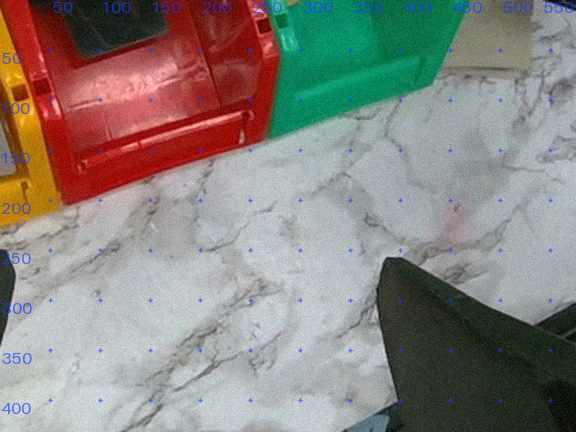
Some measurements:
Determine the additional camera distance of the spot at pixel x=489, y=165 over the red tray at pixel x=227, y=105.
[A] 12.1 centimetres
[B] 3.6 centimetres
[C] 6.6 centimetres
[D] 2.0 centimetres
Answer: A
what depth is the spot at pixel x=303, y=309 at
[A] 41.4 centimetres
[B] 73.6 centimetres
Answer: A
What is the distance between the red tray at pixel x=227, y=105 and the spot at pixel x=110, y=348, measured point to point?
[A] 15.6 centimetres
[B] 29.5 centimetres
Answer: A
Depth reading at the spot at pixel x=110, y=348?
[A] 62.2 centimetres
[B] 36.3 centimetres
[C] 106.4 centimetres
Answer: B
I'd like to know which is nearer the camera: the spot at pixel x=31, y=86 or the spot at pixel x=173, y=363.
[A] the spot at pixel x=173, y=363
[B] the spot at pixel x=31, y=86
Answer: B
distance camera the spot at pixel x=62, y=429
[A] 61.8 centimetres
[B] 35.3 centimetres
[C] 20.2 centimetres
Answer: B
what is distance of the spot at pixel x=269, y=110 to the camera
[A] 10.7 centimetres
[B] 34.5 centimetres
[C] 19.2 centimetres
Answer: B
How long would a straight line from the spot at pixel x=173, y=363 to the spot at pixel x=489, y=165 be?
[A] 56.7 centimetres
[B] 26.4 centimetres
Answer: B
